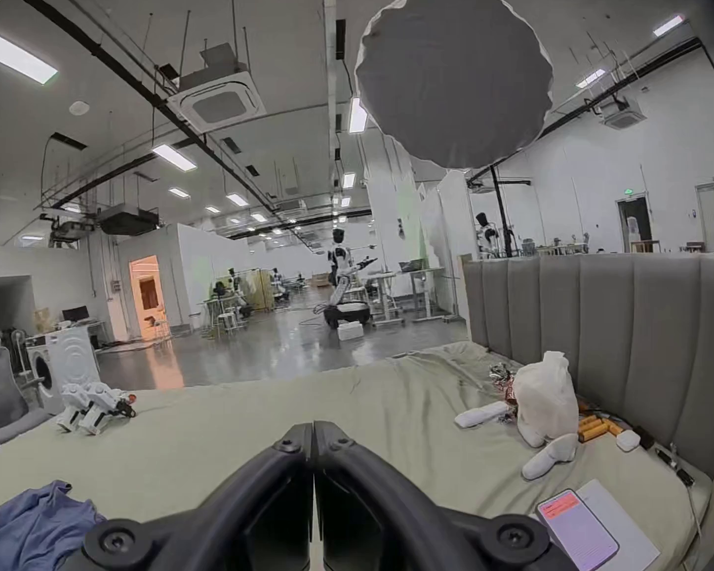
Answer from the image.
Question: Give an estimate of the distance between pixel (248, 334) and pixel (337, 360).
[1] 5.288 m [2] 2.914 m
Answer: [2] 2.914 m

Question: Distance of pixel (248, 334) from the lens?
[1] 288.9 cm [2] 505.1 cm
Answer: [2] 505.1 cm

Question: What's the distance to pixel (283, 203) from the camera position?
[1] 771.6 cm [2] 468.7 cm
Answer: [1] 771.6 cm

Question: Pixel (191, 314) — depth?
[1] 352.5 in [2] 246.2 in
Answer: [2] 246.2 in

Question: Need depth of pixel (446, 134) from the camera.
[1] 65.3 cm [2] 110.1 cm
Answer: [2] 110.1 cm

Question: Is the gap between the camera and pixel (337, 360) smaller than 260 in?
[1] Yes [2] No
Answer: [1] Yes

